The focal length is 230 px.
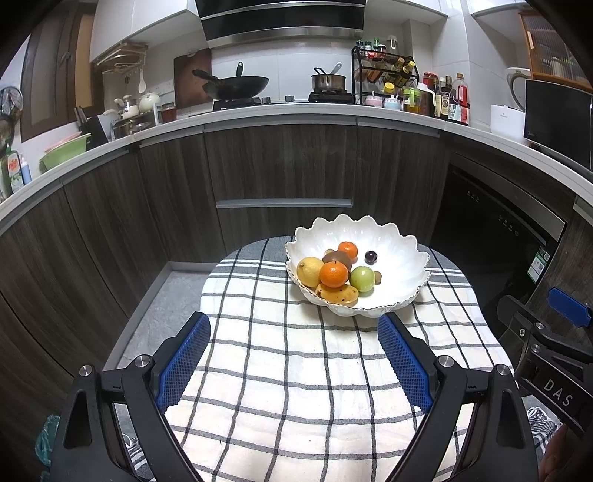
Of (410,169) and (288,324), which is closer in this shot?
(288,324)

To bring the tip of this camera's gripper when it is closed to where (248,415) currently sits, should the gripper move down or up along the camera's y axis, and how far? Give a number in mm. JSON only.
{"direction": "down", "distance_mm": 183}

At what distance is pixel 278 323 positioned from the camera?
0.38 m

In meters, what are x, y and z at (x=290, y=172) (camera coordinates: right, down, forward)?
(-0.014, -0.315, 0.866)

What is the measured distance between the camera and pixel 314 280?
0.39 m

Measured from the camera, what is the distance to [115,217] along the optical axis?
2.424 feet

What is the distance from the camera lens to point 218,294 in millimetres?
434

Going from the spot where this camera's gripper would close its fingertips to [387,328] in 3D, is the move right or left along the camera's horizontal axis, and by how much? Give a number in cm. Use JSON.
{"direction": "right", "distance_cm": 4.6}

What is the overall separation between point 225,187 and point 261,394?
83.9 centimetres

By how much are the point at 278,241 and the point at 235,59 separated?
124.8cm

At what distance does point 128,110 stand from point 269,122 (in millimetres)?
1131

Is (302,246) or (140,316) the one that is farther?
(140,316)

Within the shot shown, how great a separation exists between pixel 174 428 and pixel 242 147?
0.89 metres

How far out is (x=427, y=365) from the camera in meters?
0.07

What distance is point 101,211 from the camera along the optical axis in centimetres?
65.2

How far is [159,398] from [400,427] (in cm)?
30.5

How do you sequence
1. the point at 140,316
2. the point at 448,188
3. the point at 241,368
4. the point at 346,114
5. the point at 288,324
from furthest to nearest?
the point at 140,316 > the point at 448,188 > the point at 346,114 > the point at 288,324 > the point at 241,368

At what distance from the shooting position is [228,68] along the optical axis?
1021 millimetres

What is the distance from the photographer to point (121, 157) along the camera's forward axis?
0.72 meters

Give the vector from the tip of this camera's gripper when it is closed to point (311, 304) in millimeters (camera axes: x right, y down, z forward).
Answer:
(32, 63, 281)

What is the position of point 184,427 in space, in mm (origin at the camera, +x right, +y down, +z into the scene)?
(-148, 239, 214)

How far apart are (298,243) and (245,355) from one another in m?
0.25

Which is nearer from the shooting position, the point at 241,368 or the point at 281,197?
the point at 241,368

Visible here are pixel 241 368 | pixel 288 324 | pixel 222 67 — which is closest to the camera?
pixel 241 368

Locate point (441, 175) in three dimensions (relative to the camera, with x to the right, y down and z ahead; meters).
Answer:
(0.629, -0.322, 0.782)

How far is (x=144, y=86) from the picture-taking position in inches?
37.81

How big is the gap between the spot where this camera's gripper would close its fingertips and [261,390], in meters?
0.22
